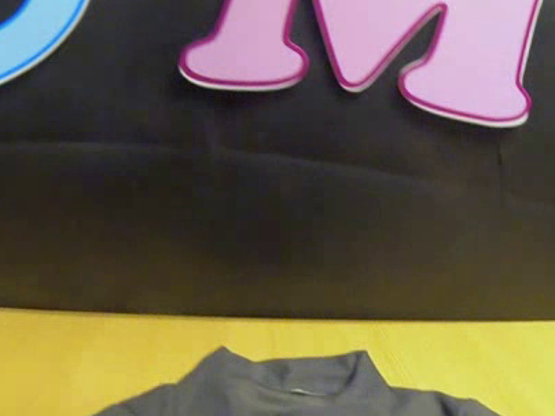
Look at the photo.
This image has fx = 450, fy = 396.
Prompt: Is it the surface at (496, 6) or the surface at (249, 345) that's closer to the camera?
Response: The surface at (496, 6).

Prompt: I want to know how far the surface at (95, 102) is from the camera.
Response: Approximately 419 millimetres.

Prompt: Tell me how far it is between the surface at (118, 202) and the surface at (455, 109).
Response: Approximately 371 millimetres.

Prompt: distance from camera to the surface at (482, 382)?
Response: Approximately 418 millimetres.

